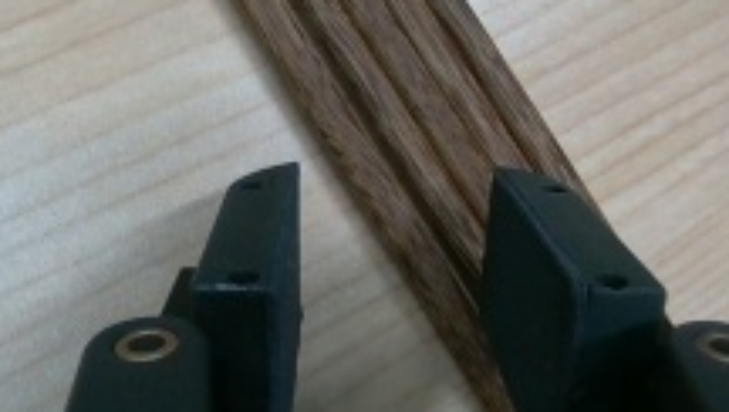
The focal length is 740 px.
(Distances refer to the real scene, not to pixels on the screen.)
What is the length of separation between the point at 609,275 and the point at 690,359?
0.42 inches

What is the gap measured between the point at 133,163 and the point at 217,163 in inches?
0.51

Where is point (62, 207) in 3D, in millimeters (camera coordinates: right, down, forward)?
(-45, 0, 108)

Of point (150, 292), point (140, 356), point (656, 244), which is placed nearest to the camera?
point (140, 356)

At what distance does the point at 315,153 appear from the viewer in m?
0.120

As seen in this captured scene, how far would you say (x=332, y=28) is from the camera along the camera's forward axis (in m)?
0.123

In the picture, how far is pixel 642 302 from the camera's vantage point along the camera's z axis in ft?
0.237

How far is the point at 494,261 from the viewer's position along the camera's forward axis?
0.095m

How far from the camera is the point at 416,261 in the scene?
0.114m

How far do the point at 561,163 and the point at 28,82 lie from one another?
0.088 meters

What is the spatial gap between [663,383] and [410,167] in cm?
5.6

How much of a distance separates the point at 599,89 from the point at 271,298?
89 mm

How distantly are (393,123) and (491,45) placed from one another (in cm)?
2.4

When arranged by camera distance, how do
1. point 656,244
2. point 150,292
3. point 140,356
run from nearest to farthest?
point 140,356 → point 150,292 → point 656,244

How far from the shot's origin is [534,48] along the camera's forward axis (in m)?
0.137

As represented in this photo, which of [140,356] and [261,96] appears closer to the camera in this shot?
[140,356]

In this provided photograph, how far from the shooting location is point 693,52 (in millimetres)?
145

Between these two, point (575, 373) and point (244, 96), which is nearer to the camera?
point (575, 373)

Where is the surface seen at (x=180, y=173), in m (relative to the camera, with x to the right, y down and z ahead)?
(-0.029, -0.005, 0.114)

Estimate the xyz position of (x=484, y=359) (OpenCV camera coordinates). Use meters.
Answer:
(0.018, 0.023, 0.111)

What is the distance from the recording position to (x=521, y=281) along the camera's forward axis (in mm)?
85

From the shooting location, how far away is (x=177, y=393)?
0.206ft

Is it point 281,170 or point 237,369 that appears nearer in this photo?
point 237,369
